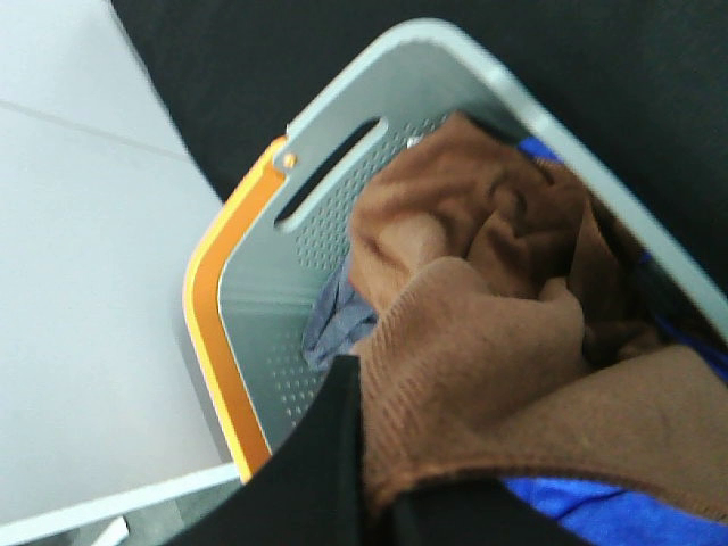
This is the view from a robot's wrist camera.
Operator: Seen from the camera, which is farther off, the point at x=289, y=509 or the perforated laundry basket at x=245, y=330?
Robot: perforated laundry basket at x=245, y=330
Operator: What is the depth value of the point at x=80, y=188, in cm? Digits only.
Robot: 52.2
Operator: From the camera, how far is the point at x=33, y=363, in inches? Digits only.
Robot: 15.2
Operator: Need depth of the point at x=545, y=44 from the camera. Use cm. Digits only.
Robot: 46.7
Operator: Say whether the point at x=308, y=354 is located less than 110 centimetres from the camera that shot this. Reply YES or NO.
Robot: YES
